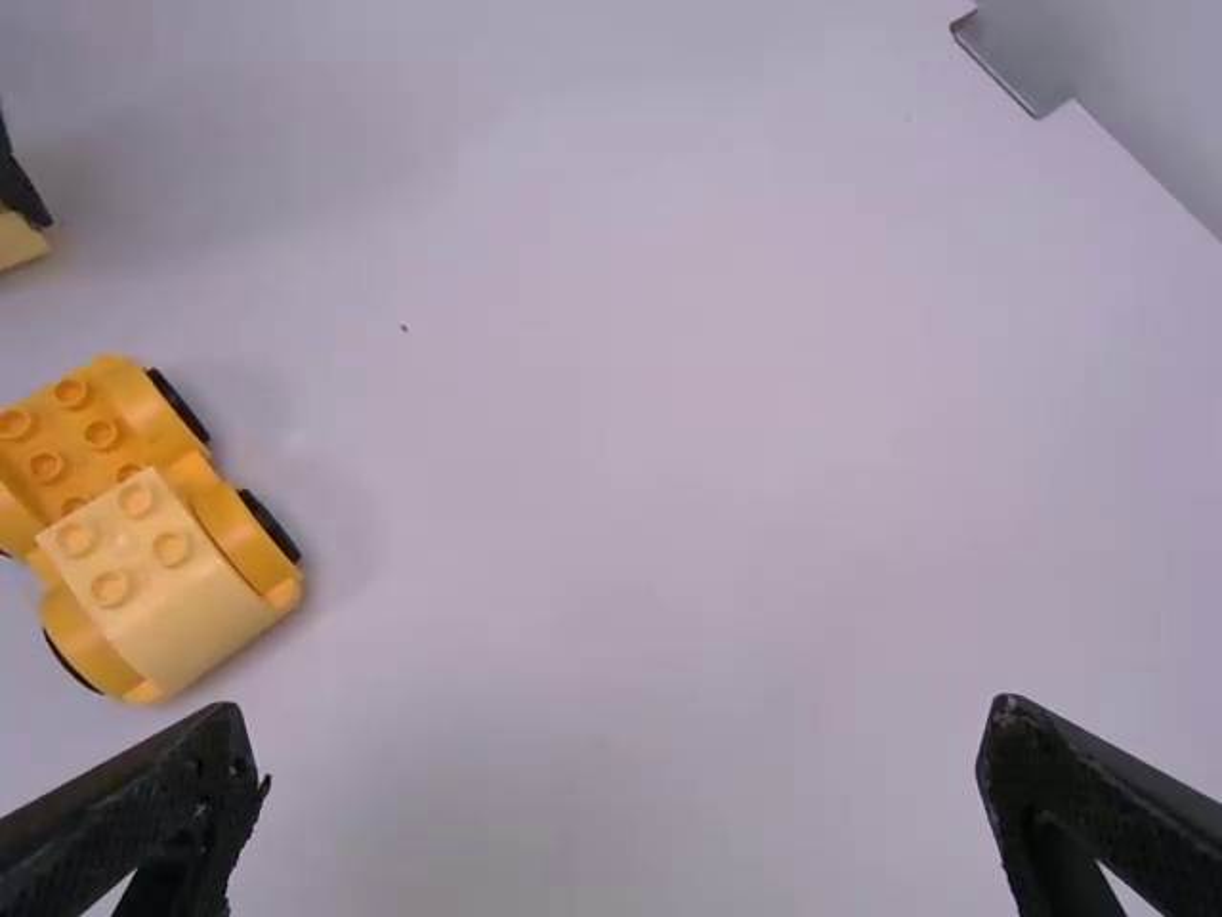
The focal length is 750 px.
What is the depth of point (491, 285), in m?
0.272
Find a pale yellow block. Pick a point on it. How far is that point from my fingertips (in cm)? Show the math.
Where the fingertips would meet: at (618, 742), depth ≈ 9.5 cm
Pale yellow block: at (134, 554), depth ≈ 18.7 cm
Forward = object depth − fingertip depth = 18.7 − 9.5 = 9.2 cm
Right of the fingertips ≈ -12.1 cm
Down from the fingertips ≈ -1.3 cm
Total distance = √(forward² + right² + down²) = √(9.2² + (-12.1)² + (-1.3)²) = 15.3 cm
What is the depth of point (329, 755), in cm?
21.5
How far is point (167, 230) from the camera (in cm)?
25.7
